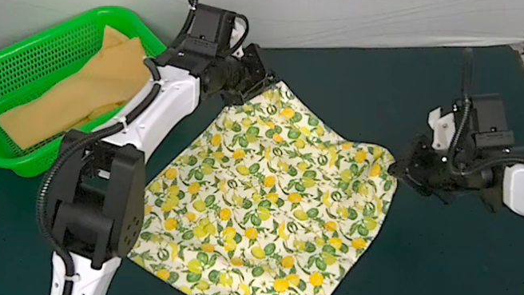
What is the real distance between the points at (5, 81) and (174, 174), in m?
0.384
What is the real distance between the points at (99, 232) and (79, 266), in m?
0.047
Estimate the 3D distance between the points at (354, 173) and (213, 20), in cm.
37.8
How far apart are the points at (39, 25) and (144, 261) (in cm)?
53.6
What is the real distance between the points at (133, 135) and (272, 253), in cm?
39.9
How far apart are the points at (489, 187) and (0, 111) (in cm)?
87.3
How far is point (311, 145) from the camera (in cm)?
104.2
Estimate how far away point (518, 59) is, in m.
1.249
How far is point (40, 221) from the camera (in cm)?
57.2
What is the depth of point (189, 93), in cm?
76.2
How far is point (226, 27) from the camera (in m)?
0.865
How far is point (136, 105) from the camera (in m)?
0.693
